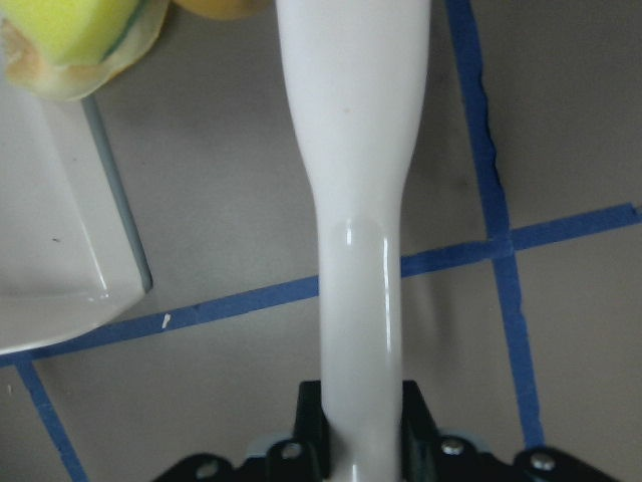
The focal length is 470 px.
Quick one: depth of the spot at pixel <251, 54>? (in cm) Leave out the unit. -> 18.4
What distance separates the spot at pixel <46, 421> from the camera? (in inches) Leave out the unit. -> 9.7
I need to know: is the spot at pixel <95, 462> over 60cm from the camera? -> no
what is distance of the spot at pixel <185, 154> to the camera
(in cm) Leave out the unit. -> 19.9
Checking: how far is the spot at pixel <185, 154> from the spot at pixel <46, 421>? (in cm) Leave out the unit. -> 16.5
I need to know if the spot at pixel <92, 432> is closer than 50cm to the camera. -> yes
